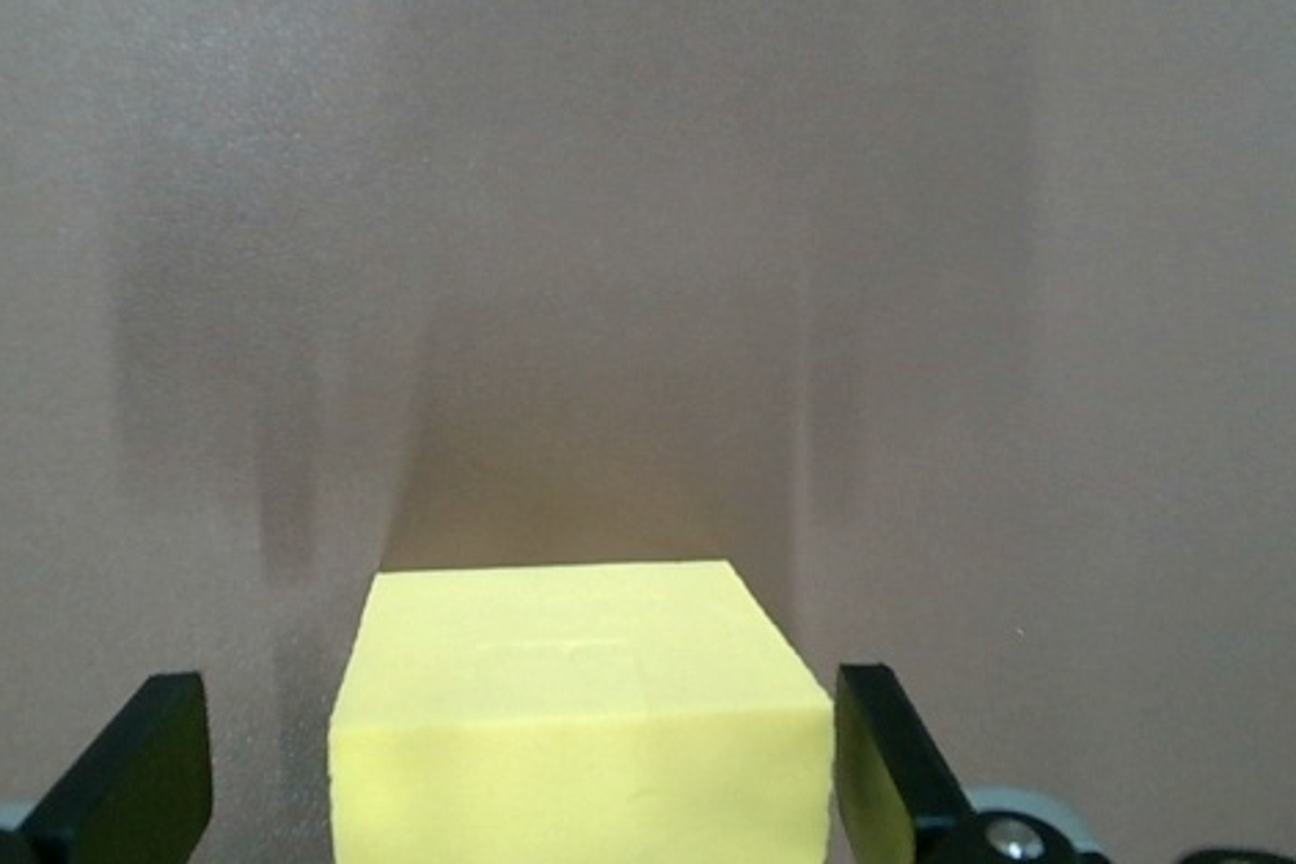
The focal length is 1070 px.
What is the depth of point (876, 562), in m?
0.20
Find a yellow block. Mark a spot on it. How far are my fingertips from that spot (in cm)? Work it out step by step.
Where the fingertips would meet: at (522, 686), depth ~ 16.4 cm
Yellow block: at (581, 749), depth ~ 12.9 cm
Forward = object depth - fingertip depth = 12.9 - 16.4 = -3.5 cm
Right of the fingertips ~ 1.0 cm
Down from the fingertips ~ -0.5 cm
Straight-line distance = sqrt(forward**2 + right**2 + down**2) = sqrt((-3.5)**2 + 1.0**2 + (-0.5)**2) = 3.7 cm
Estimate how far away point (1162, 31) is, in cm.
19.4
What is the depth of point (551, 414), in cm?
18.7
